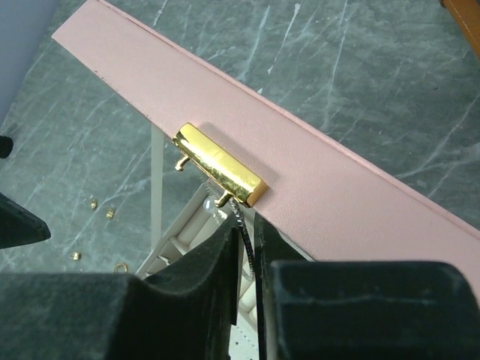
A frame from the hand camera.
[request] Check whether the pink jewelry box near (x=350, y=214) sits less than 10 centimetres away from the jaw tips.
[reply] Yes.
